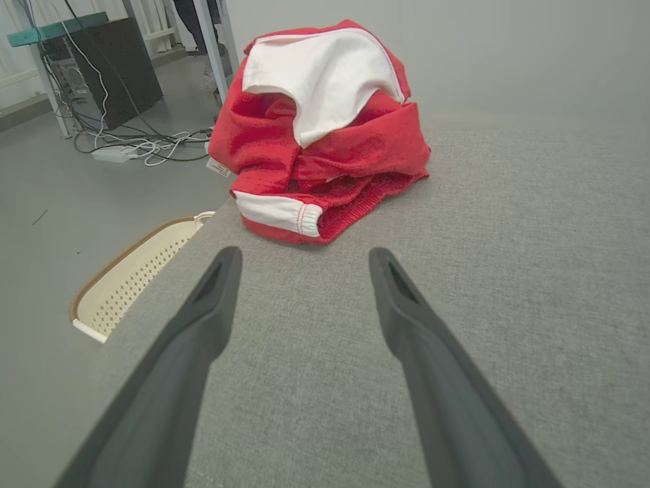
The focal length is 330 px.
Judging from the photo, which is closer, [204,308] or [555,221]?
[204,308]

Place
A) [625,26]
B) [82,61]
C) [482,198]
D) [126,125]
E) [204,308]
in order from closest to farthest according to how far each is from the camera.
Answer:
1. [204,308]
2. [482,198]
3. [625,26]
4. [82,61]
5. [126,125]

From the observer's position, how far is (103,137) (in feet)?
6.040

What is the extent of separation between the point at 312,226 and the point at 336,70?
0.128 m

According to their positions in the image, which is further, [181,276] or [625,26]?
[625,26]

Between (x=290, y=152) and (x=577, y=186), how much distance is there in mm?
234

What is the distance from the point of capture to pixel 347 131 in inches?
9.61

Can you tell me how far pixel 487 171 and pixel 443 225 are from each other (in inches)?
3.48

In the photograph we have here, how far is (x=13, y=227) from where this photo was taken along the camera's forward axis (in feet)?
4.252

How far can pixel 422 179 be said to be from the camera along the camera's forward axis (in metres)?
0.305

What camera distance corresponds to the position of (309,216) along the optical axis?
0.236 m

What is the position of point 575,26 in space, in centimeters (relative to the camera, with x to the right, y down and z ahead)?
(43.0, -37.4, 55.3)

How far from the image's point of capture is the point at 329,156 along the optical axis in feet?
0.845

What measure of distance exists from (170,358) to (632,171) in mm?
367

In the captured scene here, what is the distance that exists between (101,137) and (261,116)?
2.045 meters

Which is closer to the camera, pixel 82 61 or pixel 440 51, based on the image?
pixel 440 51

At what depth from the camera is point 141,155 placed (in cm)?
160.9

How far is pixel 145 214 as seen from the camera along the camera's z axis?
4.028 feet

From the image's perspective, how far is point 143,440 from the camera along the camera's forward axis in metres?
0.056

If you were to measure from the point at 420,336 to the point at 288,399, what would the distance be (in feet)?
0.435

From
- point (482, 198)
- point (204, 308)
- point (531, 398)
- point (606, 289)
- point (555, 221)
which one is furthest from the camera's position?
point (482, 198)

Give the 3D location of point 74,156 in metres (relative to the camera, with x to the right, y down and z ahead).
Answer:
(-1.363, -0.474, 1.733)

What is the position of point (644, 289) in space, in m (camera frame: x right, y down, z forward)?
(0.185, 0.027, 0.192)
